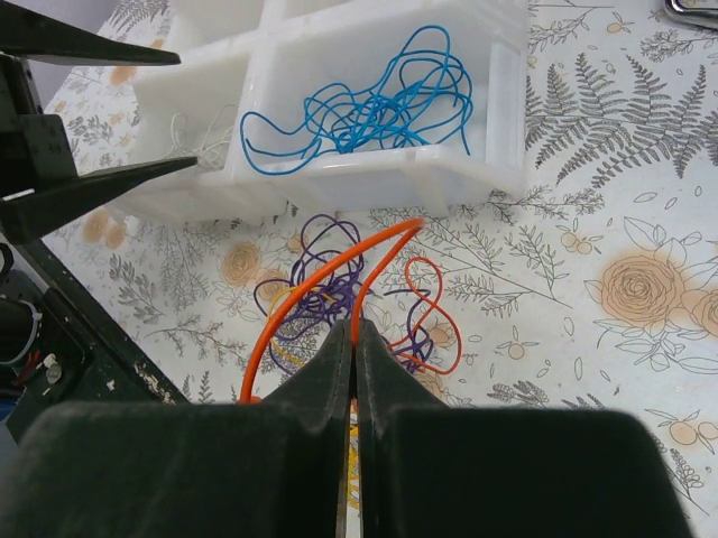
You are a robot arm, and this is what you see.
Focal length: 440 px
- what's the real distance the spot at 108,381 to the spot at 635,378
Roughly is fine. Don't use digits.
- four hundred nineteen millimetres
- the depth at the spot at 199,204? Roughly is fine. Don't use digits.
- three hundred fifty millimetres
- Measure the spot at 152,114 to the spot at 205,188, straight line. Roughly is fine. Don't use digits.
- one hundred sixty-five millimetres
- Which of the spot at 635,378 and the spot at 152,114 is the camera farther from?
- the spot at 152,114
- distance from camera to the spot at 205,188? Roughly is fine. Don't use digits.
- three hundred eleven millimetres
